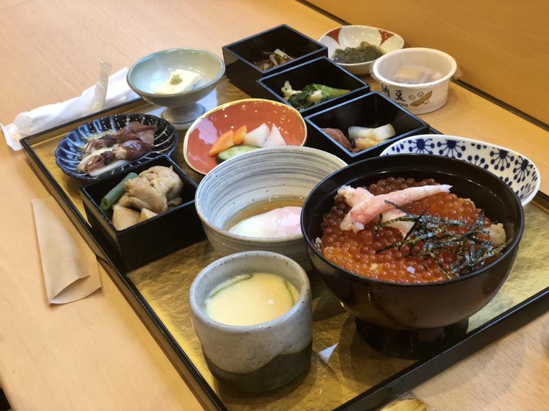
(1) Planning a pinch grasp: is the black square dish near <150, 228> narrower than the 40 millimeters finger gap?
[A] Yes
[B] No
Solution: B
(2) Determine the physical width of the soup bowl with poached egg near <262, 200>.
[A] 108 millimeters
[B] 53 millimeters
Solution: A
